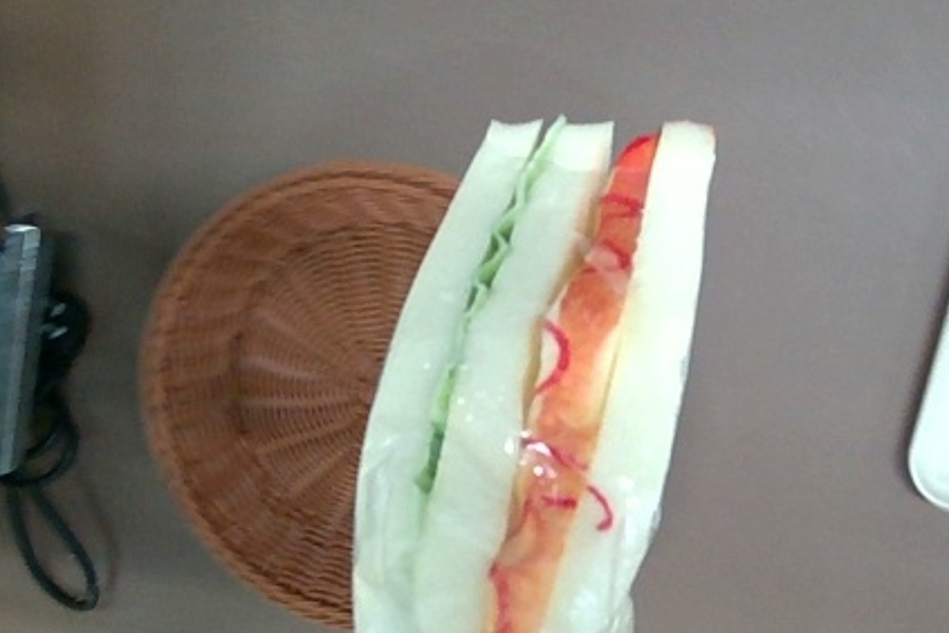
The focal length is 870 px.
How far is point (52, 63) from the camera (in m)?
0.55
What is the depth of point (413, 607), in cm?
12.0
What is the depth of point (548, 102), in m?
0.53
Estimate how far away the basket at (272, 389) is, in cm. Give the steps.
Physical span: about 25.8 cm
Opposite edges: (226, 565), (321, 167)
Span in the image = sqrt((321 - 226)^2 + (565 - 167)^2) = 409 px
Distance from the camera = focal length * physical span / span in the image = 870 * 25.8 / 409 = 54.9 cm
